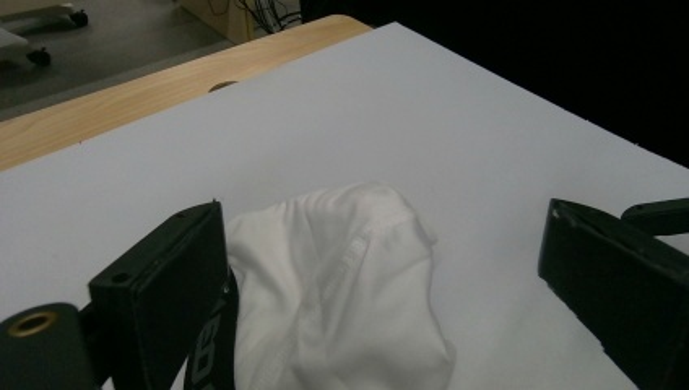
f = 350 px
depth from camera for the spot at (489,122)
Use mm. 352
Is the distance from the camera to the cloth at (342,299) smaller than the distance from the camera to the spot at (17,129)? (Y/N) Y
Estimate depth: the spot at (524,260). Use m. 0.250
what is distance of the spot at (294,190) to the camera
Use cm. 27.2
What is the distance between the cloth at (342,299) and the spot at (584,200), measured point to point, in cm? 26.1
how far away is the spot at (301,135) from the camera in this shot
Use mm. 313
